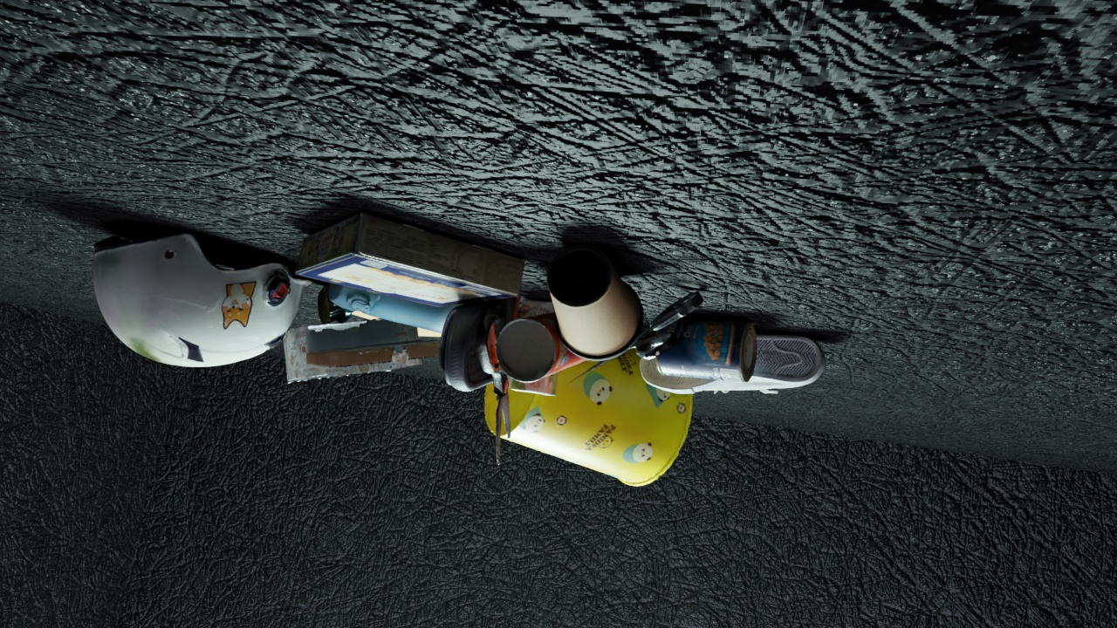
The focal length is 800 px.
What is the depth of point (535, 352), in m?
0.898
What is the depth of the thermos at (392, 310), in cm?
101.9
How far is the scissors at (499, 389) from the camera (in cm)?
93.6
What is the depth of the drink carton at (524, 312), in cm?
105.6
